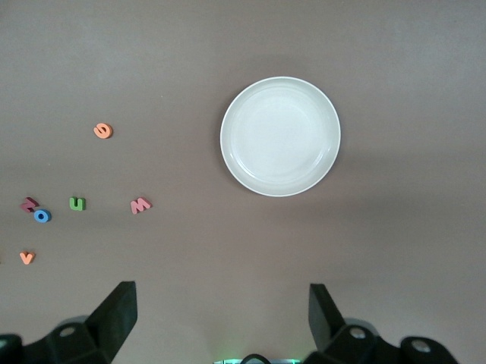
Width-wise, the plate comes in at 7.7 in.
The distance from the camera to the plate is 19.7 in.
